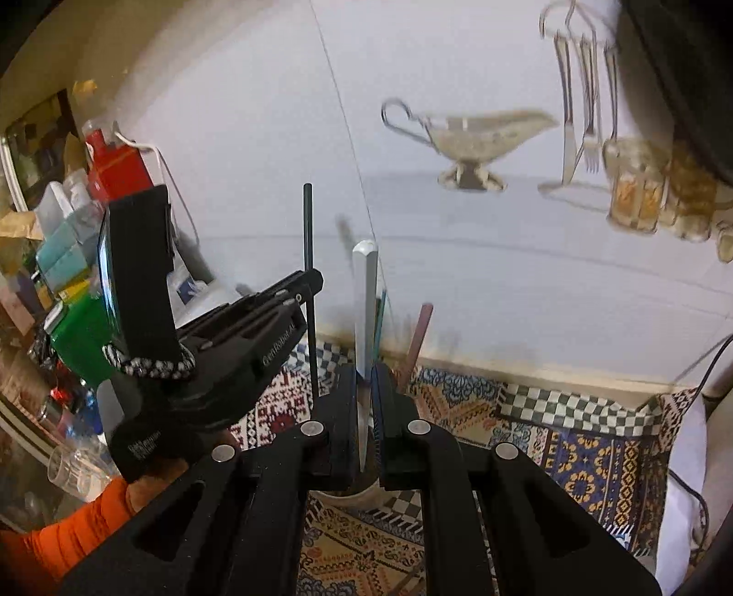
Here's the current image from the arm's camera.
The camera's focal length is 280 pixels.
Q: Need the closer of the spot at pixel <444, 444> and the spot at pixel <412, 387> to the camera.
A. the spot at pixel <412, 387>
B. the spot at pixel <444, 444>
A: B.
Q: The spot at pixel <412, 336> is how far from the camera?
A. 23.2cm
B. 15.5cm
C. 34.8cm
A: C.
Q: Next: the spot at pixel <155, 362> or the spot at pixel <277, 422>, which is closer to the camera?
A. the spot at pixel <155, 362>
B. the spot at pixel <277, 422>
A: A.
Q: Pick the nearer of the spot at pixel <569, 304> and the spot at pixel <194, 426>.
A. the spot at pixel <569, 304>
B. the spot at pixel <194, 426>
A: B.
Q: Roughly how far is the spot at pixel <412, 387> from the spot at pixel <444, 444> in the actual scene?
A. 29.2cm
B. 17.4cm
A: A.
